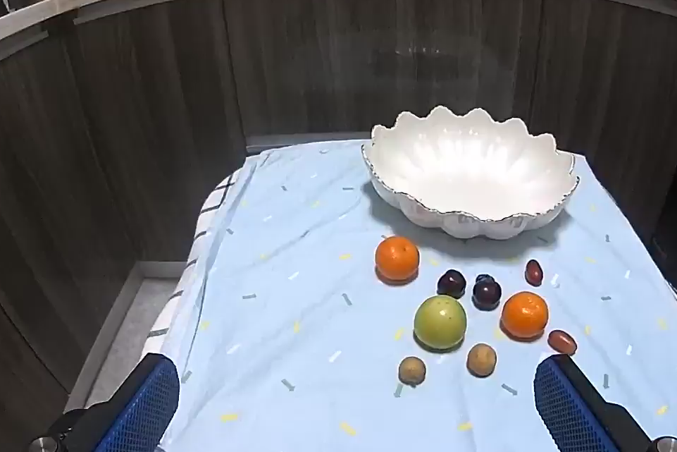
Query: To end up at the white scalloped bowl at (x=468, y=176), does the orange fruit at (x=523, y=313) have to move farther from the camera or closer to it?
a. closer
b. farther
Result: b.
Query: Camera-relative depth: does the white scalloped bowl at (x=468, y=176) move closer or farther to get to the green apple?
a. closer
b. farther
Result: a.
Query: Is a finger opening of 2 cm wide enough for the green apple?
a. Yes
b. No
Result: b.
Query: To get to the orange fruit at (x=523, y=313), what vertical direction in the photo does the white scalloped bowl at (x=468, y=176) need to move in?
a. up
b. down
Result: b.
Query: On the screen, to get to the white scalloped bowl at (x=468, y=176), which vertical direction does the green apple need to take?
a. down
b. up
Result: b.
